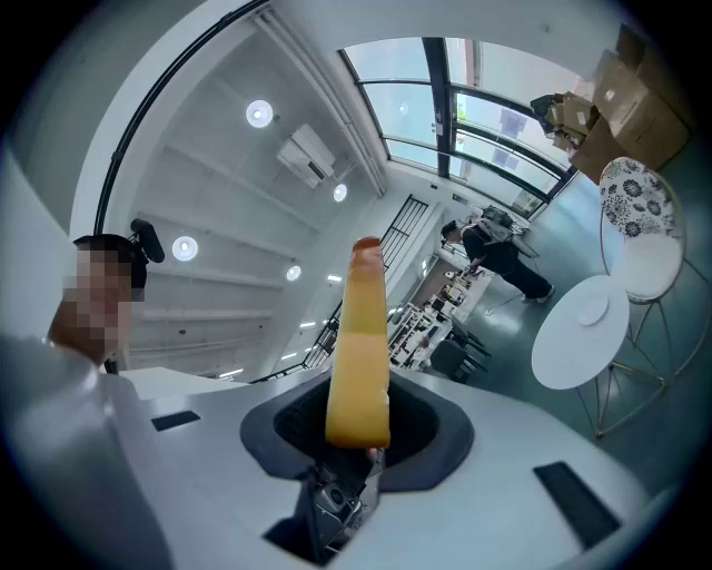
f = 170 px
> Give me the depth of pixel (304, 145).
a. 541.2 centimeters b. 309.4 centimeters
b. 309.4 centimeters
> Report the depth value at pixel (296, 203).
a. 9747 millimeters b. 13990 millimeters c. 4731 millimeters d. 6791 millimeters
c. 4731 millimeters
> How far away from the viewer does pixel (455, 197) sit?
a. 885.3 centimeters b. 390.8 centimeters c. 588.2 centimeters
b. 390.8 centimeters
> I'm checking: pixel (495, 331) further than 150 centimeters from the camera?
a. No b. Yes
b. Yes
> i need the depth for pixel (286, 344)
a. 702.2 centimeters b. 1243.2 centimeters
a. 702.2 centimeters
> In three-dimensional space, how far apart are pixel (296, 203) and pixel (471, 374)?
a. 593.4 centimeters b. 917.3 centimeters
a. 593.4 centimeters
